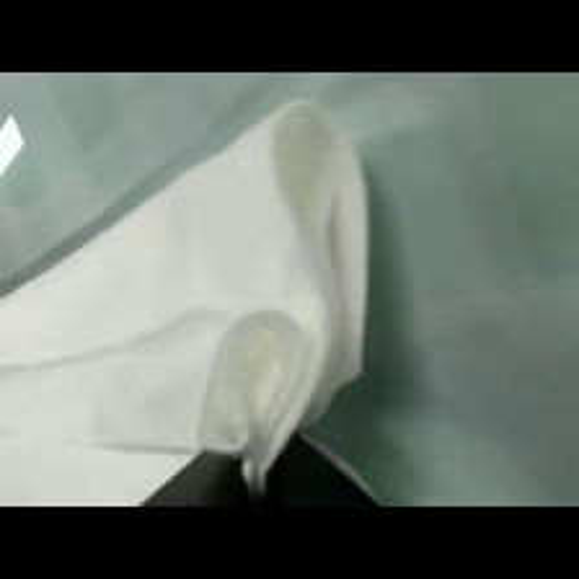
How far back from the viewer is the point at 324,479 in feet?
0.472

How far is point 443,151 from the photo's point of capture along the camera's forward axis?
0.431ft

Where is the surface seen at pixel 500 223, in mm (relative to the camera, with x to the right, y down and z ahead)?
(54, -21, 128)

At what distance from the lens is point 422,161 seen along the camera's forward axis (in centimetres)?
13.6

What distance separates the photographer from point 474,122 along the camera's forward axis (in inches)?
4.90

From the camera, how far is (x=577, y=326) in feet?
0.412

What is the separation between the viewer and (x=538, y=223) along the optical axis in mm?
122

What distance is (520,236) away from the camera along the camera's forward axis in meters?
0.126

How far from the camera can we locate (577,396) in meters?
0.132

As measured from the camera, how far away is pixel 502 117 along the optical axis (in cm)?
12.0

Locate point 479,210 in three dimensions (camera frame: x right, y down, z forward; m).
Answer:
(0.050, -0.024, 0.131)
